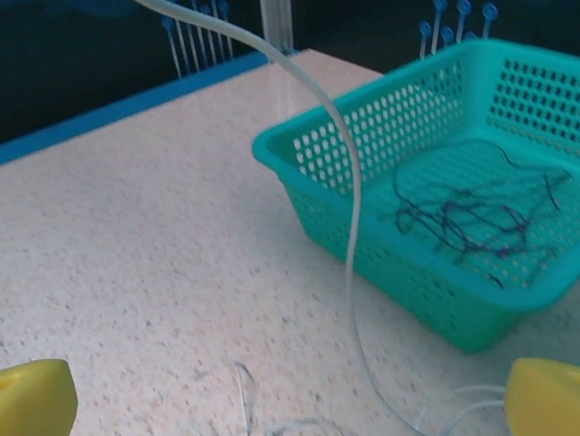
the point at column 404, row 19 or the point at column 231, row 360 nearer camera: point at column 231, row 360
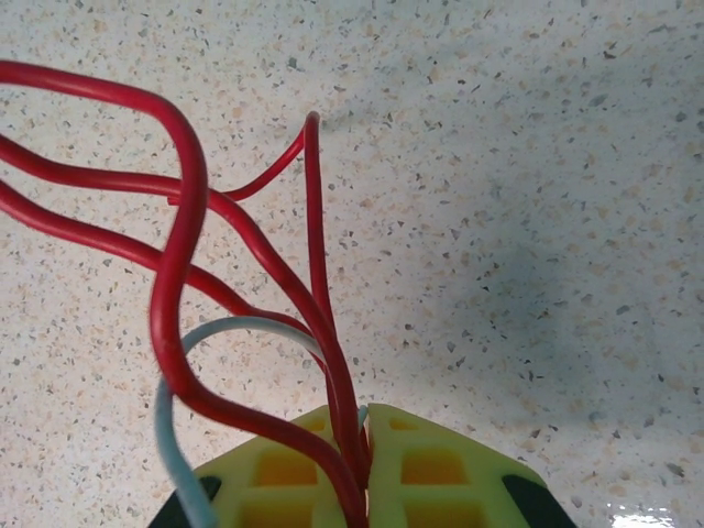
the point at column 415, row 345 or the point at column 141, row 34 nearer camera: point at column 415, row 345
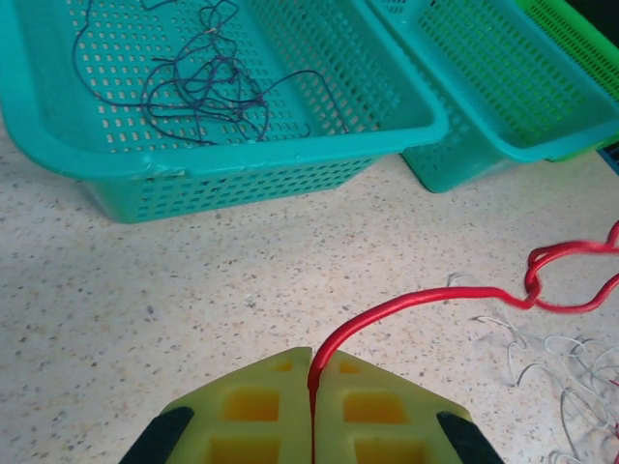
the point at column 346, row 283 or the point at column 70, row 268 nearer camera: point at column 70, row 268
